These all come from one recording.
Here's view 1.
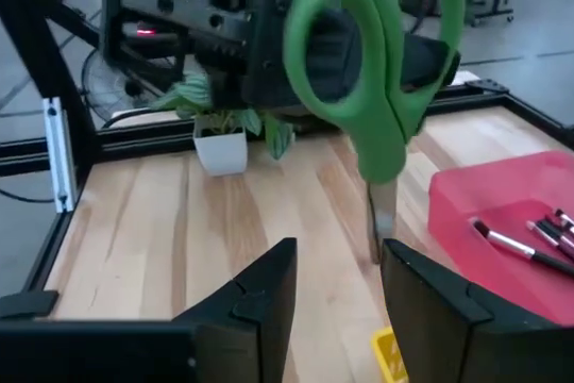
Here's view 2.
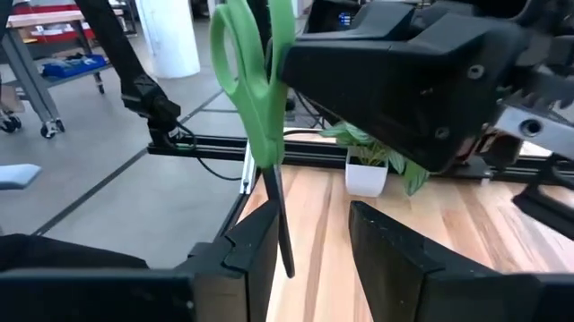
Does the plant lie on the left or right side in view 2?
right

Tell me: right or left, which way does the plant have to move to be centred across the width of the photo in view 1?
right

